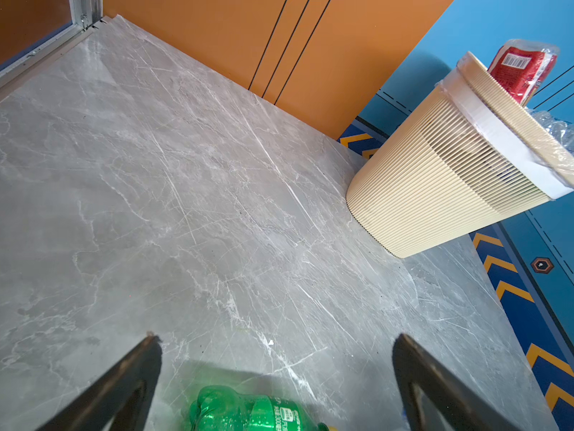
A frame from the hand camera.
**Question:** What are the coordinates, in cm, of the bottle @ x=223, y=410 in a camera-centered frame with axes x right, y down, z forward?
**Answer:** (-4.8, 16.4, 21.3)

